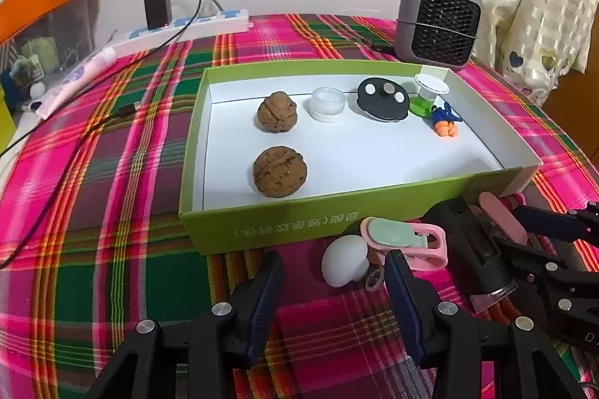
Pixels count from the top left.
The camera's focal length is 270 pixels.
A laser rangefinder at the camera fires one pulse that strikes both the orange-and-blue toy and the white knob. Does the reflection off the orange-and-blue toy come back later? Yes
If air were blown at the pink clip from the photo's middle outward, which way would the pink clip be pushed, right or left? Right
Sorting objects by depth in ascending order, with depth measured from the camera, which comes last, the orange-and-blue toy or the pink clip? The orange-and-blue toy
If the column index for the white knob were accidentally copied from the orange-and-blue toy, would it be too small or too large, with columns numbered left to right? Too large
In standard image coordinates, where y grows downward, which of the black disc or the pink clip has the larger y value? The pink clip
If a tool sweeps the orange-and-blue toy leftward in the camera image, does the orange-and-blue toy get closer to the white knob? Yes
